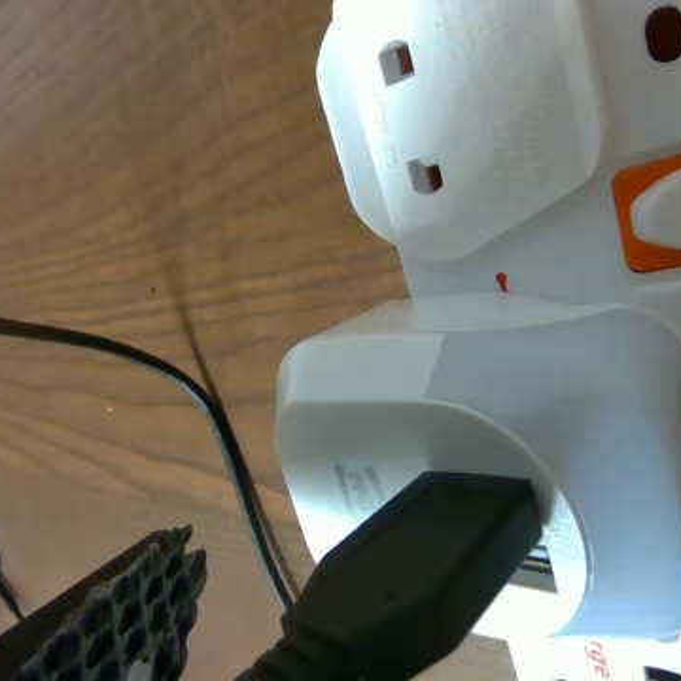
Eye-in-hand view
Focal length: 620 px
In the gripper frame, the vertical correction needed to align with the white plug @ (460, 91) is 6.6 centimeters up.
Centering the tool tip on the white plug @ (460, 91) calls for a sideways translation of 0.5 centimeters to the right.
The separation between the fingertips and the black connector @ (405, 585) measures 3.8 centimeters.
